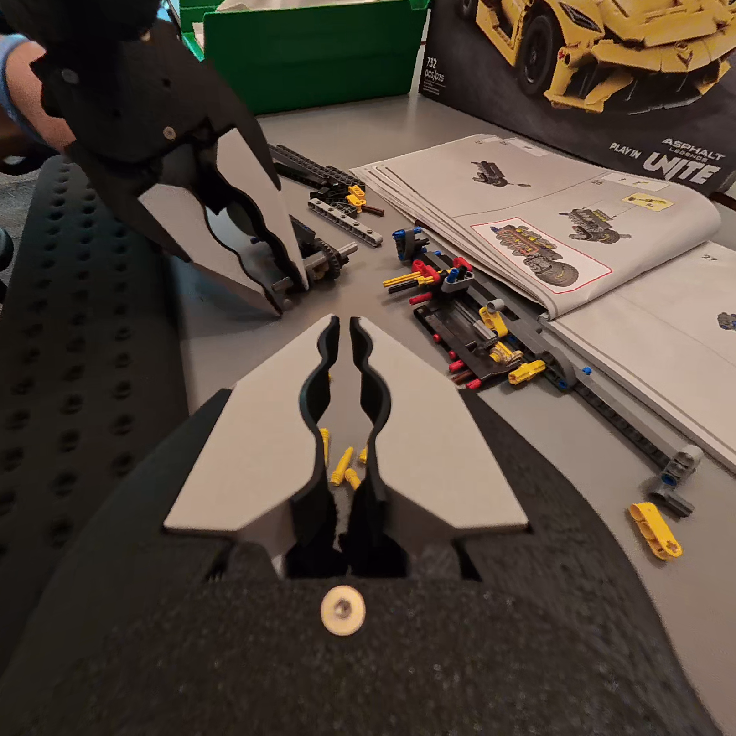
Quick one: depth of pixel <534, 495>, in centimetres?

Roughly 7.1 centimetres.

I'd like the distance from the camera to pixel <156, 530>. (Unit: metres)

Approximately 0.063 metres.

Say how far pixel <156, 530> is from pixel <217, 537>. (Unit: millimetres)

Straight line: 11 millimetres.

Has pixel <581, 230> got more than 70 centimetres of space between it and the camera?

No

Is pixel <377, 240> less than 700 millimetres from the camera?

Yes

